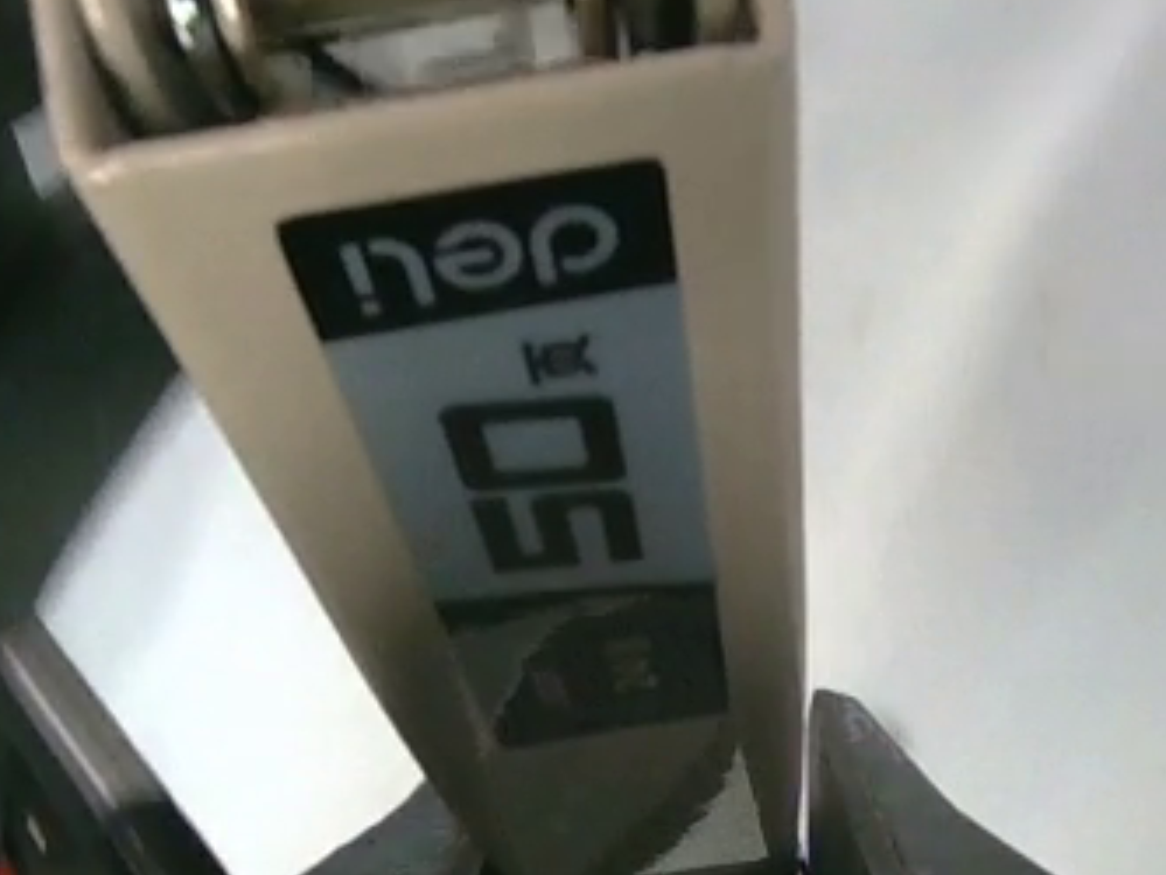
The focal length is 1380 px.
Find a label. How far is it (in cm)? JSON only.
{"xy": [502, 323], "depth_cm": 6.7}
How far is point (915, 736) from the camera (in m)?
0.269
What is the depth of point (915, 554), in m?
0.270
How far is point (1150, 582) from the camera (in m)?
0.242
